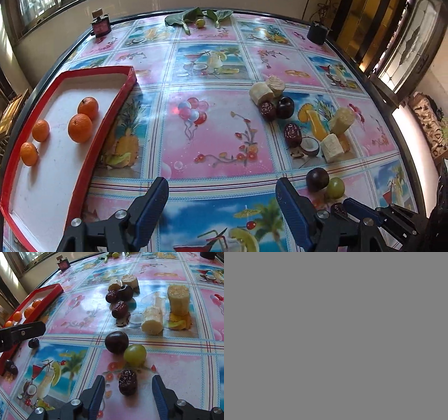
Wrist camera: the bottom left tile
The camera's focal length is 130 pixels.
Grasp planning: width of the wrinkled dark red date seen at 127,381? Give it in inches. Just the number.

0.7

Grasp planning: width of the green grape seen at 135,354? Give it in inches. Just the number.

0.9

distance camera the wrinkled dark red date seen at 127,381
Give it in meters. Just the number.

0.113

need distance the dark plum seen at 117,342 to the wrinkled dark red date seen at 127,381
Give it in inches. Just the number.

1.7

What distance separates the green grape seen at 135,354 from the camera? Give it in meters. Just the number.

0.123

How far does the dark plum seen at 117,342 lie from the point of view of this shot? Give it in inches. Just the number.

5.3

